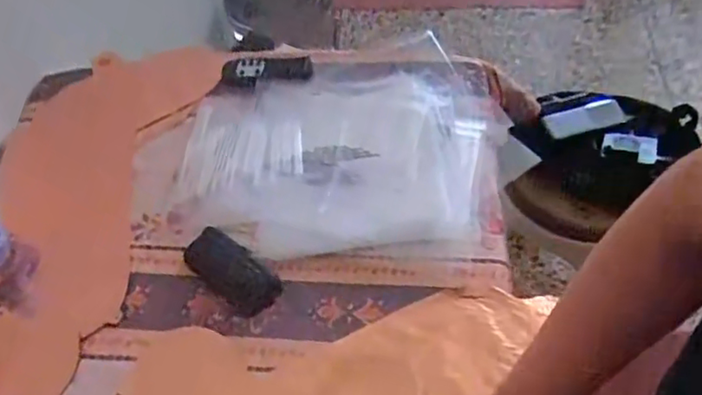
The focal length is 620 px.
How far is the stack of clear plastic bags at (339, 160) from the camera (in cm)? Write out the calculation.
Opposite edges: (180, 162), (506, 131)
Actual span ≈ 37.6 cm
Span in the image = sqrt((506 - 180)^2 + (162 - 131)^2) = 327 px
Depth = focal length * actual span / span in the image = 620 * 37.6 / 327 = 71.3 cm
